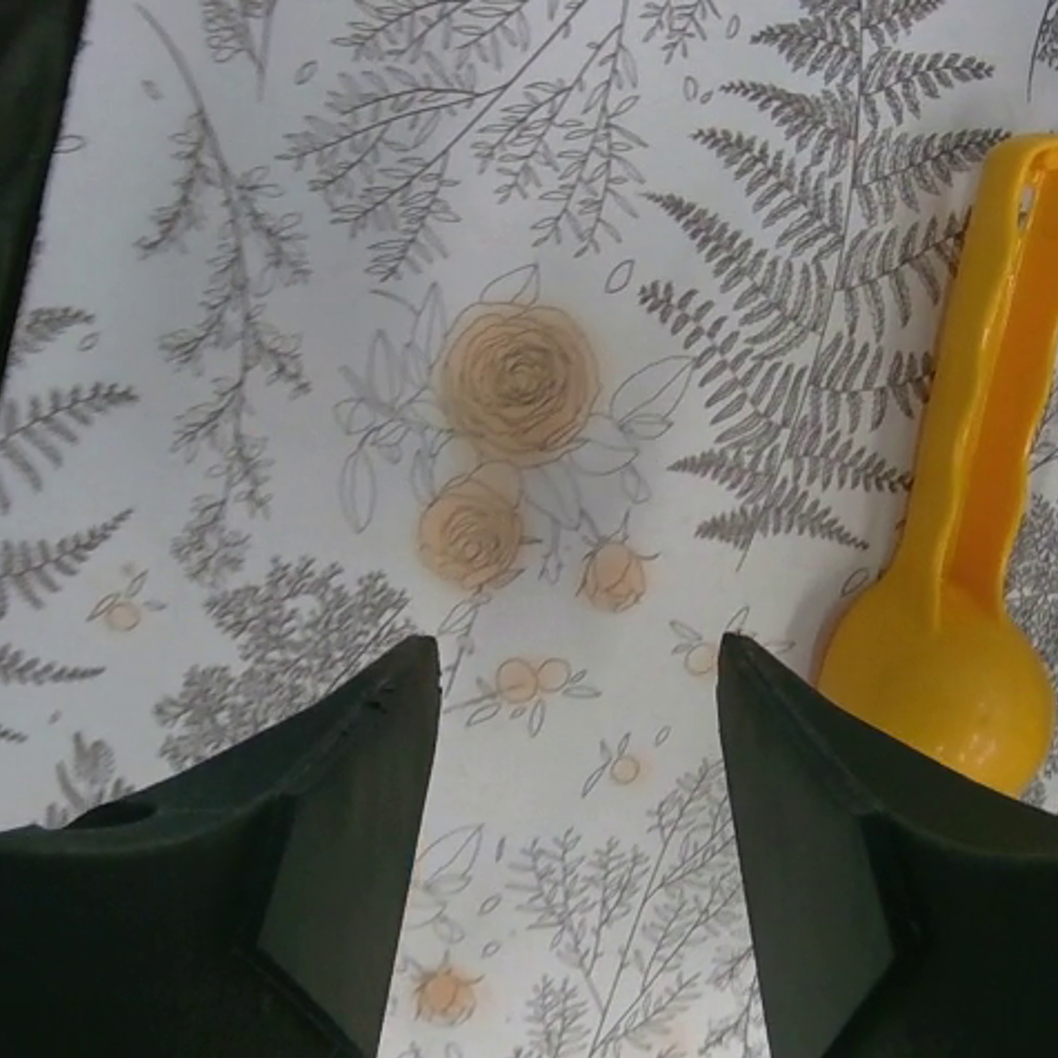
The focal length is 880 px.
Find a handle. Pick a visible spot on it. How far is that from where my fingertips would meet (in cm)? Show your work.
Where the fingertips would meet: pixel (577, 655), depth ~ 14.9 cm
Handle: pixel (1025, 238), depth ~ 20.4 cm
Ahead = object depth - fingertip depth = 20.4 - 14.9 = 5.5 cm
Right of the fingertips ~ 10.5 cm
Down from the fingertips ~ -9.1 cm
Total distance = sqrt(ahead**2 + right**2 + down**2) = sqrt(5.5**2 + 10.5**2 + (-9.1)**2) = 14.9 cm
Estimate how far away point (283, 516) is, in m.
0.219
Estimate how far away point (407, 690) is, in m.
0.121
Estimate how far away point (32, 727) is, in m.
0.224
